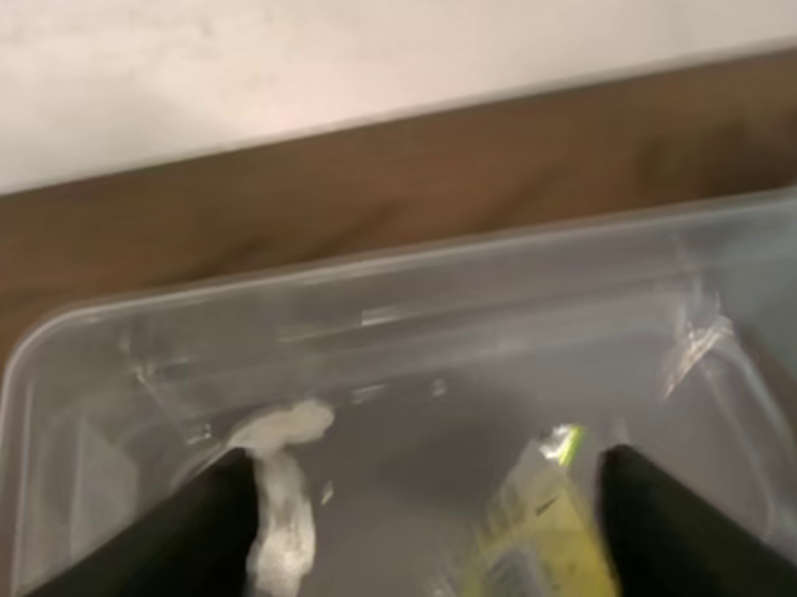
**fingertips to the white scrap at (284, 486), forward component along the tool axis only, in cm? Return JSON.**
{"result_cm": 10.9}

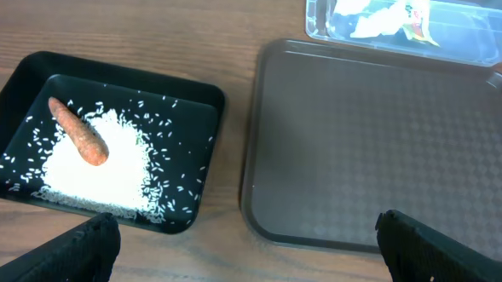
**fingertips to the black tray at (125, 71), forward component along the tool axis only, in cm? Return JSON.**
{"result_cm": 28.9}

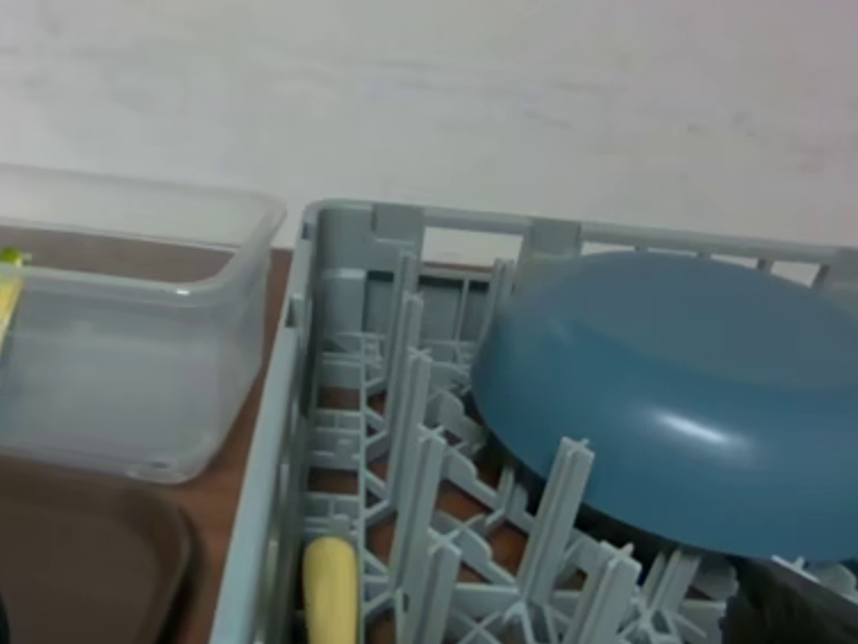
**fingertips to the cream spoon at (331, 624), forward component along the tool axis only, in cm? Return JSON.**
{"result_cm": 13.2}

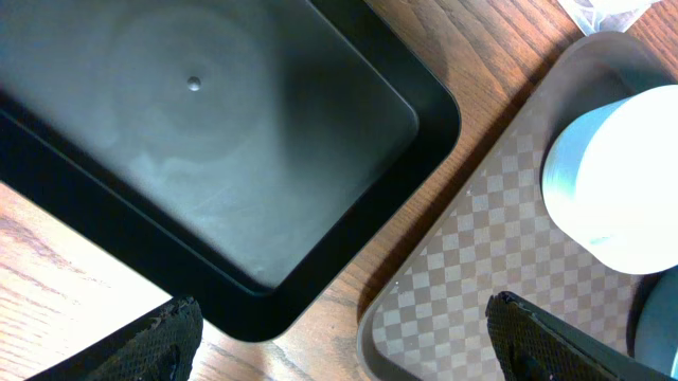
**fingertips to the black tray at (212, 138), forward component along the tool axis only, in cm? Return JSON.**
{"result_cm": 13.5}

